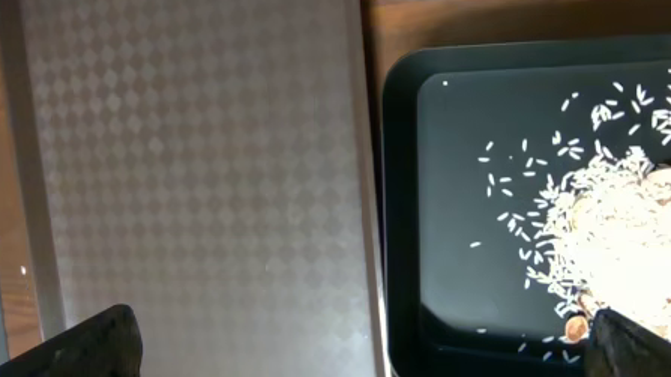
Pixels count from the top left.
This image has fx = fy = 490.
Query: Is the black tray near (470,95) further left than the gripper is?
Result: no
Query: Determine if the end effector, advanced 10 cm along its pointing direction, would still be short of the black tray.
Result: yes
